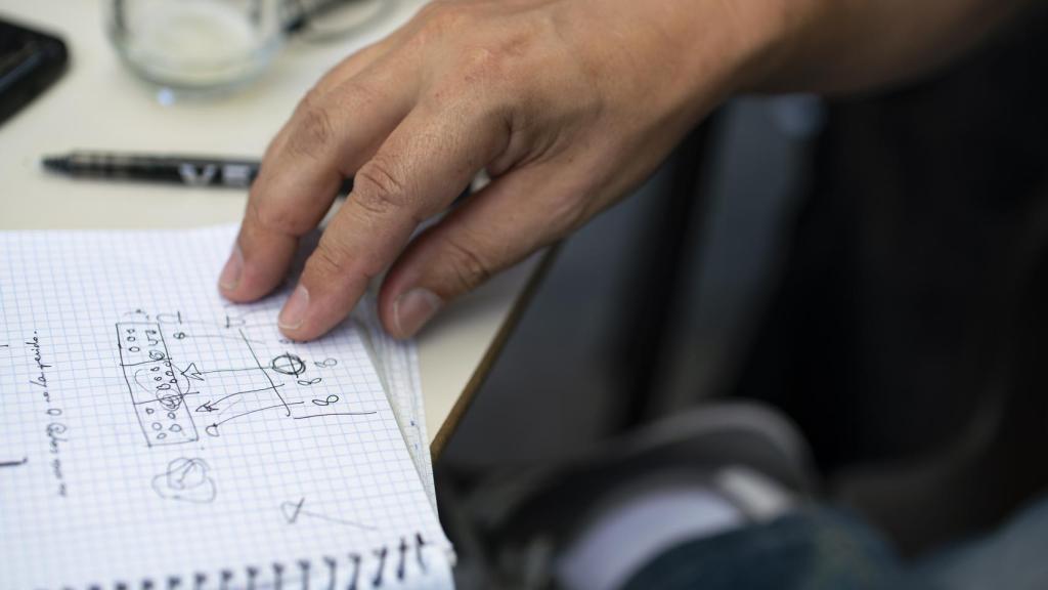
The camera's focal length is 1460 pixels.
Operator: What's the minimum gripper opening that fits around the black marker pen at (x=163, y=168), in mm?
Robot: Around 10 mm, I'd say.
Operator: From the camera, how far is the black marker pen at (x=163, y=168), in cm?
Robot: 58.1 cm or so.
